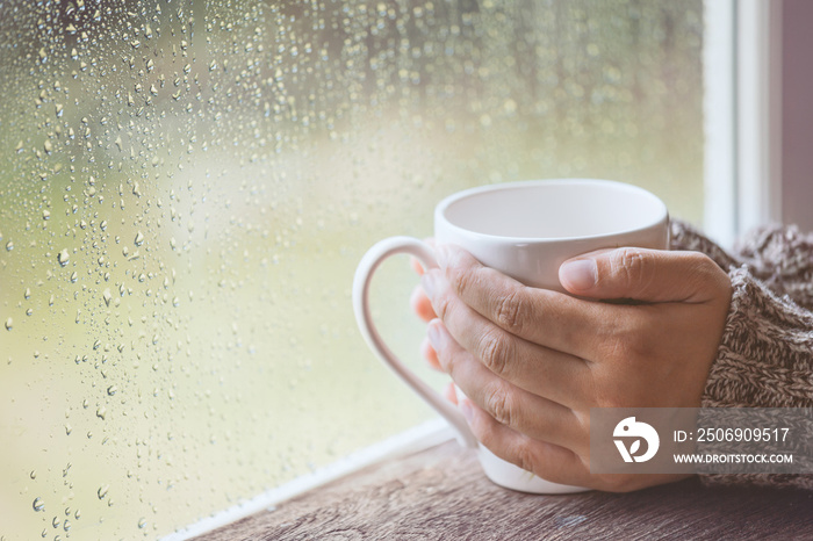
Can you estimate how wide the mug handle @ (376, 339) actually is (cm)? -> 4.1 cm
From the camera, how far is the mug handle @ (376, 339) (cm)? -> 45.7 cm
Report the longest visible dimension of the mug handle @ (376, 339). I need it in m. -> 0.087 m
